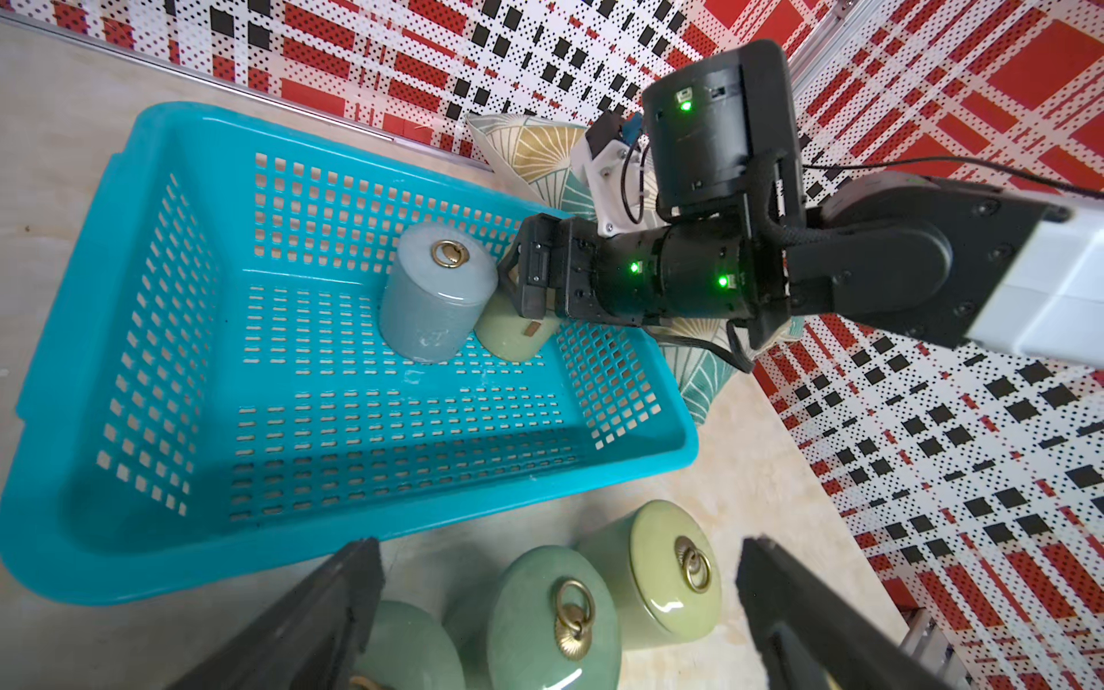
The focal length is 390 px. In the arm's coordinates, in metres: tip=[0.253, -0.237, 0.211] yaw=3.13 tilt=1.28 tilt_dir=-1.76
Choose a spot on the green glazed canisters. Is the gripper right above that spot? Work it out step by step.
Green glazed canisters: at (550, 622)
Where the gripper would land: (418, 636)
Gap right in the picture: about 0.063 m
Gap up in the picture: about 0.010 m
Picture right, in the arm's axes = (cos(yaw), sin(yaw)) = (cos(3.13), sin(3.13)) = (-1.000, 0.012)
Picture up, in the arm's axes = (-sin(yaw), cos(yaw)) = (-0.012, -1.000)
Move = gap right * picture right + gap up * picture up = 0.063 * (-1.000, 0.012) + 0.010 * (-0.012, -1.000) = (-0.063, -0.009) m
New position = tip + move = (0.253, -0.237) + (-0.063, -0.009) = (0.190, -0.246) m
Distance to move = sqrt((-0.063)^2 + (-0.009)^2) = 0.064 m
Lined up (within 0.02 m)? 0.064 >= 0.02, so no
